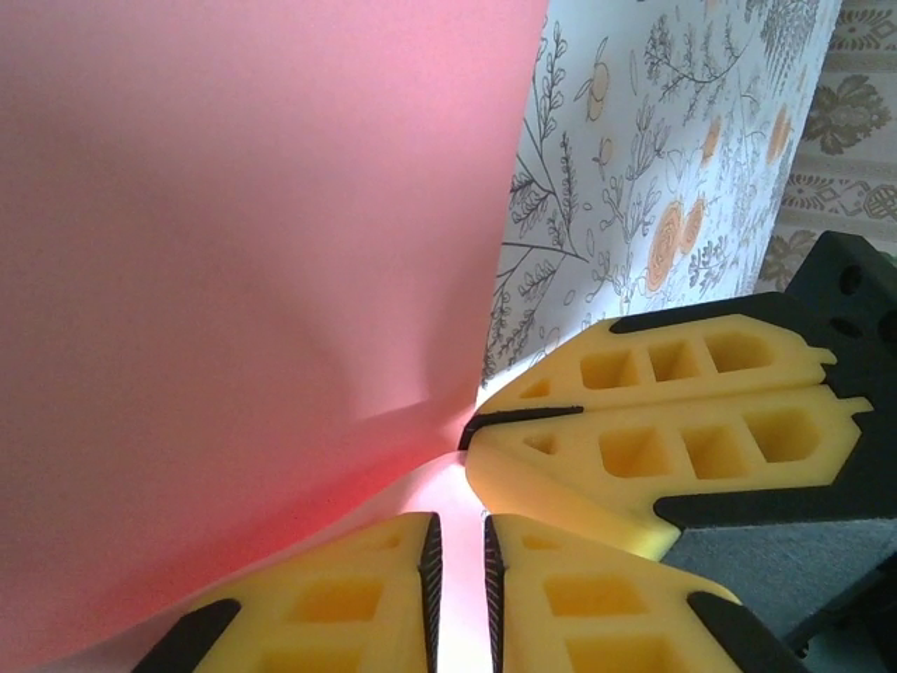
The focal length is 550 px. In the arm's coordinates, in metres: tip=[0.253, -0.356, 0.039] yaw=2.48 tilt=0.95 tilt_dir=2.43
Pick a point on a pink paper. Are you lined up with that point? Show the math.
Pink paper: at (254, 192)
Going straight down, the gripper lands at: (367, 484)
Gap right in the picture ≈ -0.013 m
Gap up in the picture ≈ 0.058 m
Picture right, in the arm's axes = (cos(yaw), sin(yaw)) = (cos(2.48), sin(2.48)) = (-0.789, 0.614)
Picture up, in the arm's axes = (-sin(yaw), cos(yaw)) = (-0.614, -0.789)
Move = gap right · picture right + gap up · picture up = -0.013 · (-0.789, 0.614) + 0.058 · (-0.614, -0.789) = (-0.025, -0.054) m
Target = tip + move = (0.253, -0.356) + (-0.025, -0.054) = (0.228, -0.410) m
Length of the move = √((-0.025)² + (-0.054)²) = 0.060 m
Lined up (within 0.02 m)? 0.060 ≥ 0.02, so no
